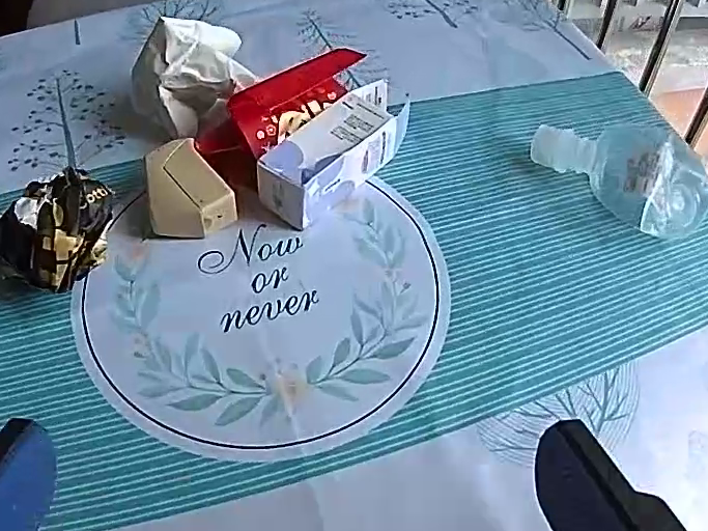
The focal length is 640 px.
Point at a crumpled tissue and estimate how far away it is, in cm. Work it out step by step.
Location: (182, 66)
Opposite edges: (150, 34), (217, 107)
Apparent size = sqrt((217 - 150)^2 + (107 - 34)^2) = 99 px
Actual size: about 6.4 cm
Depth = focal length * actual size / apparent size = 640 * 6.4 / 99 = 41.4 cm
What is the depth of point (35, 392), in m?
0.298
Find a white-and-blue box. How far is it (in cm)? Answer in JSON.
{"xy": [330, 162], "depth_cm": 34.8}
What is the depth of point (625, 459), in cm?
26.9
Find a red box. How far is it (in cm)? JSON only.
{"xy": [281, 103], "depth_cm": 35.9}
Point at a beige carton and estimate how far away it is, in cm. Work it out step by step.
Location: (185, 191)
Opposite edges: (146, 193), (229, 186)
Apparent size = sqrt((229 - 146)^2 + (193 - 186)^2) = 83 px
Actual size: about 4.7 cm
Depth = focal length * actual size / apparent size = 640 * 4.7 / 83 = 36.2 cm
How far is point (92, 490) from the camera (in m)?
0.267
